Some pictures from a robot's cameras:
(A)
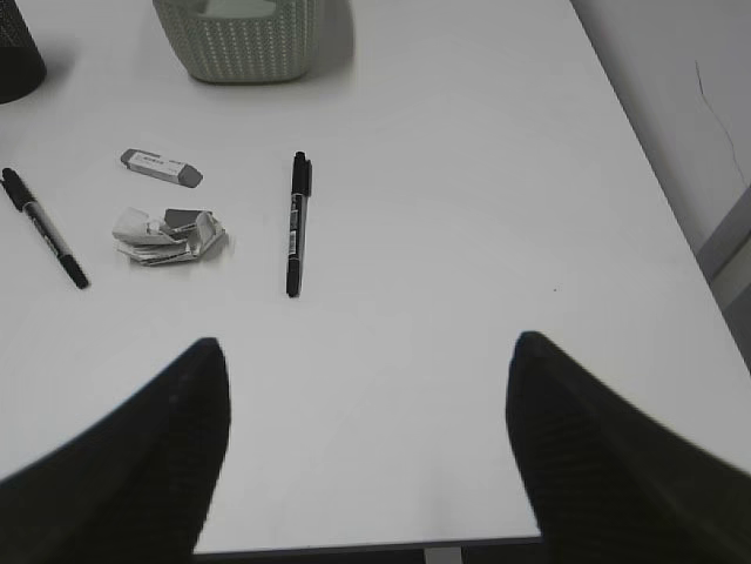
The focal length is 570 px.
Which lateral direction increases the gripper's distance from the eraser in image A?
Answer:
Right.
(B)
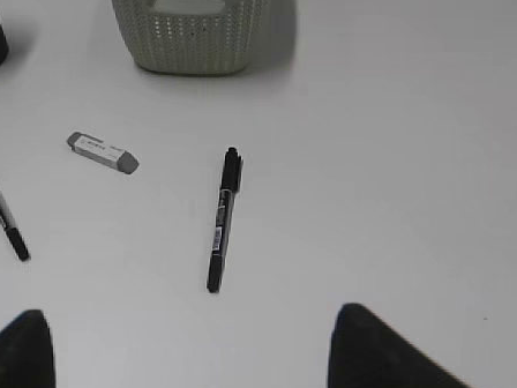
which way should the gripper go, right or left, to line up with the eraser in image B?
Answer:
Left.
